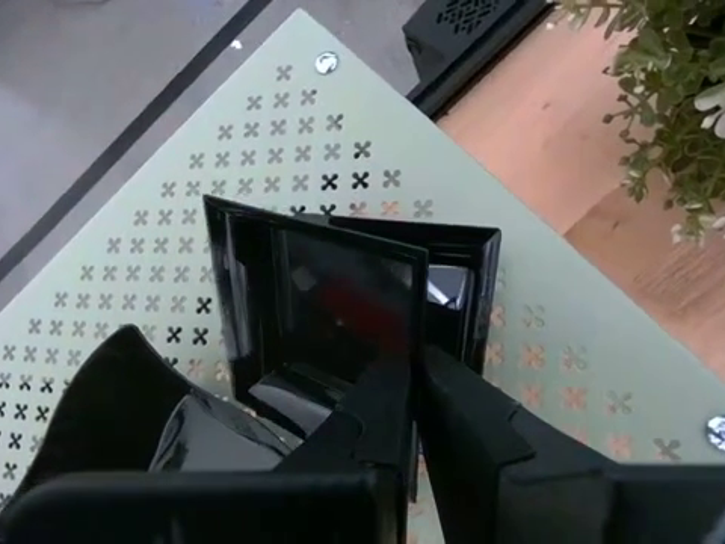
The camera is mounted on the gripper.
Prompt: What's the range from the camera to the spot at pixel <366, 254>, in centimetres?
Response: It's 10.9 cm away.

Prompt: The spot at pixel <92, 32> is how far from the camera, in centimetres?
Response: I'd estimate 171.1 cm.

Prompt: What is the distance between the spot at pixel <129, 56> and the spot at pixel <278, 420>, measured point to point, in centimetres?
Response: Around 183.9 cm, point to point.

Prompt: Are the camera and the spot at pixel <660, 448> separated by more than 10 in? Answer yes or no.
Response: no

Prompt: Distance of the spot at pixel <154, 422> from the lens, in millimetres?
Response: I'd estimate 161 mm.

